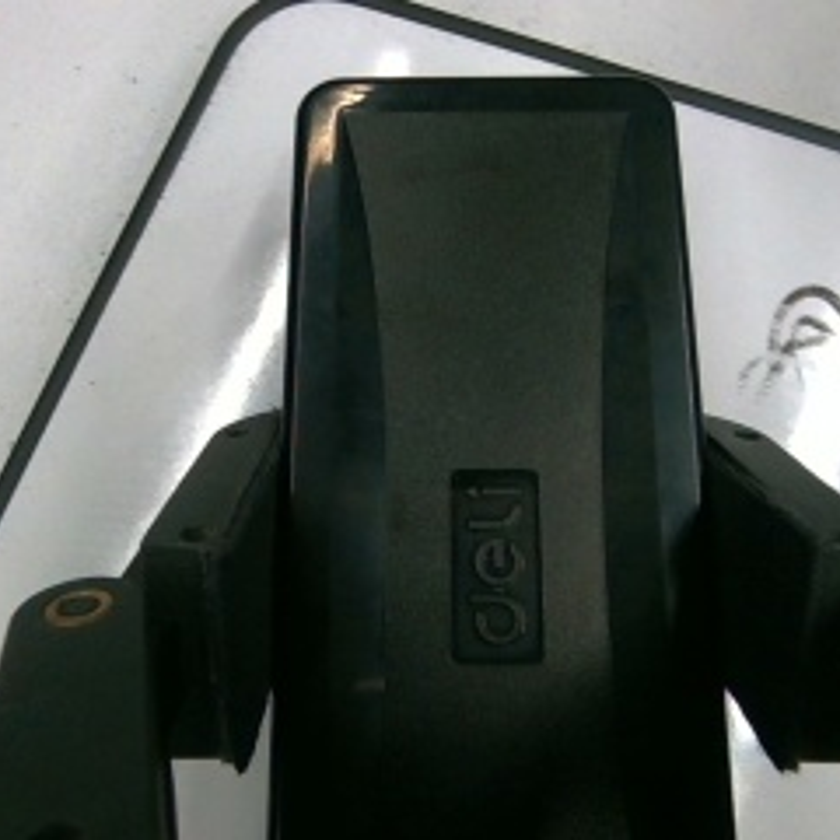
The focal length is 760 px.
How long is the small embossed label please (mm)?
19
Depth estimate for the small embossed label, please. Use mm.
78
